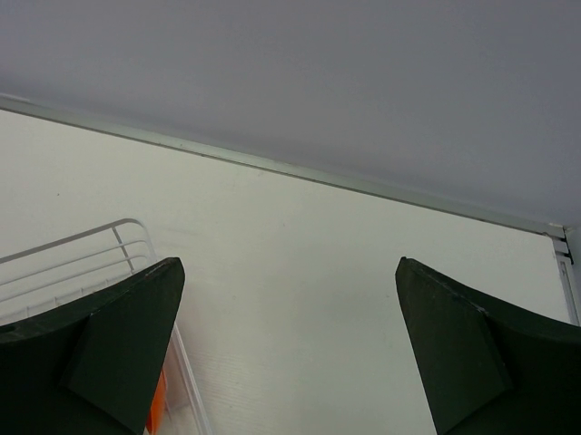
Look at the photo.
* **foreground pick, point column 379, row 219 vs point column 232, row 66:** point column 232, row 66
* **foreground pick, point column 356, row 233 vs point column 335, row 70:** point column 335, row 70
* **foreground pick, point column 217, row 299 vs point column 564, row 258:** point column 217, row 299
